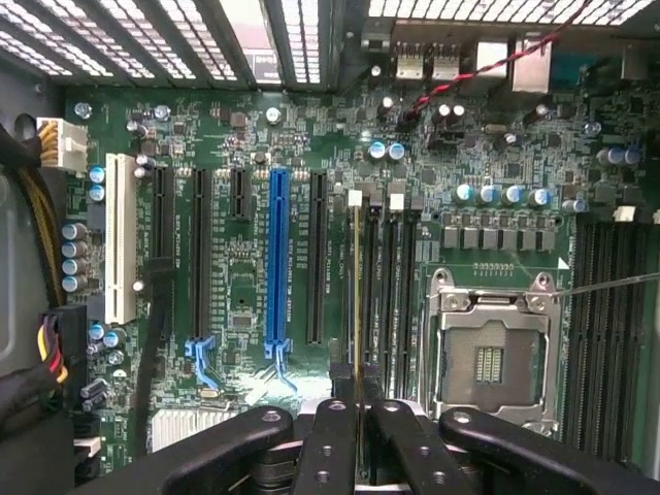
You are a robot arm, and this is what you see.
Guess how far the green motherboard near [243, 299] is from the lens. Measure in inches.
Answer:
It's roughly 8.7 in from the lens.
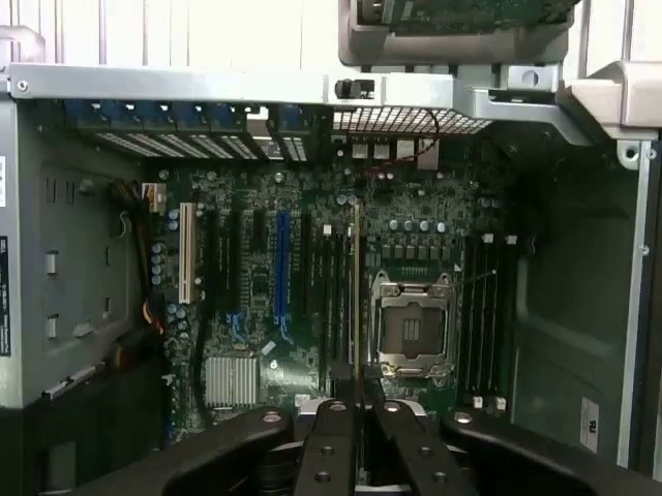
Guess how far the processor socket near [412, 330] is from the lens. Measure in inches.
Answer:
It's roughly 14.3 in from the lens.
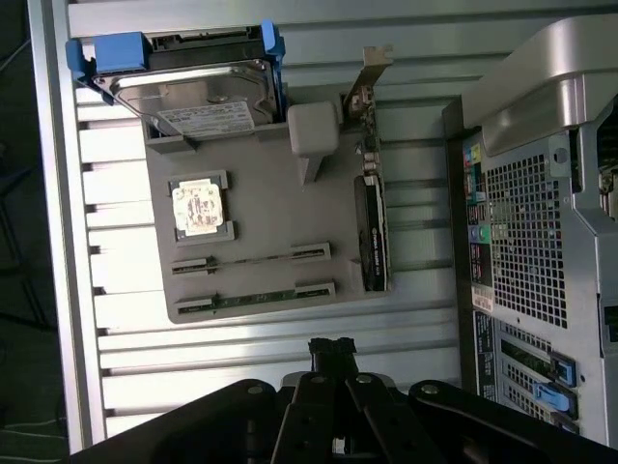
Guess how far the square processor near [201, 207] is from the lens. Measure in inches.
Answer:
It's roughly 13.3 in from the lens.
